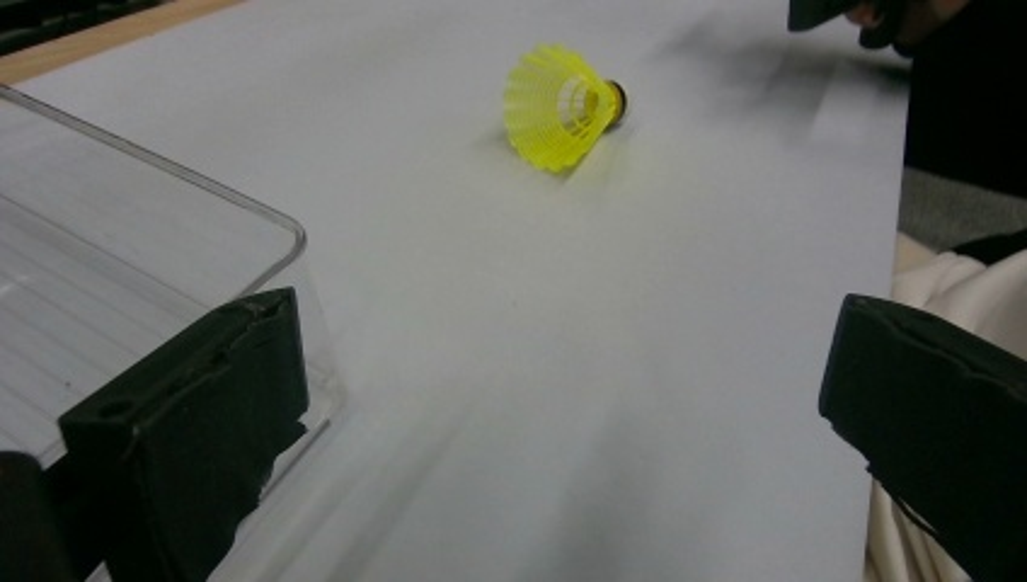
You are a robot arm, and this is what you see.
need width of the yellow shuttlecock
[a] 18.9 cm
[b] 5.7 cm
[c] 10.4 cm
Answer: b
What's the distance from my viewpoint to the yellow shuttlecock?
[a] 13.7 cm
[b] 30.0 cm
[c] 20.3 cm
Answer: b
